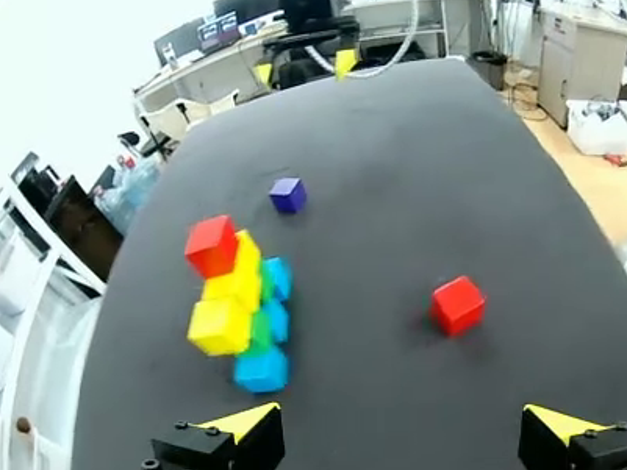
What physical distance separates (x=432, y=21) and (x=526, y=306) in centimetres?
284.2

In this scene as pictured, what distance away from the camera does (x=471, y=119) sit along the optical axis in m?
0.446

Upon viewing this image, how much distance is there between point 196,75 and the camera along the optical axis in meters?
2.976

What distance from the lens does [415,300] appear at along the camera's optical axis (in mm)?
274

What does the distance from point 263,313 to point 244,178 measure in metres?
0.301

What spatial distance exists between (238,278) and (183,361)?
153mm

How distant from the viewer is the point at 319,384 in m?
0.251

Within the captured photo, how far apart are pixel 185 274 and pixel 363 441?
30.2 cm

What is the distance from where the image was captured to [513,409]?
181 mm

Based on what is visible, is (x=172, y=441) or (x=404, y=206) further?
(x=404, y=206)

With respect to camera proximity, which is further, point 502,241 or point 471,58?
point 471,58

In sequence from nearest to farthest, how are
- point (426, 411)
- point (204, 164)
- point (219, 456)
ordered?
point (219, 456), point (426, 411), point (204, 164)

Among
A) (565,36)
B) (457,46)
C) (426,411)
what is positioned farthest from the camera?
(457,46)

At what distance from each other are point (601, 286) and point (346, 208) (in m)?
0.288

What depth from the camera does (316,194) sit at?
0.421 metres

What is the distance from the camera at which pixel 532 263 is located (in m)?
0.256

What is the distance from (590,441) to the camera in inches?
2.01

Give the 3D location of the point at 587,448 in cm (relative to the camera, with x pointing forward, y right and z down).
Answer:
(4.8, 6.7, 5.3)

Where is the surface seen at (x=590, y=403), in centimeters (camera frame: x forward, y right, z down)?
(15.6, 20.2, 12.3)

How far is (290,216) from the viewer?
407 millimetres

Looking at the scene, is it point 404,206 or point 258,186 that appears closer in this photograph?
point 404,206

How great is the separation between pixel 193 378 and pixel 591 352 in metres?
0.371

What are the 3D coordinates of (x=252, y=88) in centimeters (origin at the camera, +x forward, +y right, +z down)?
(305.9, -68.1, -147.2)
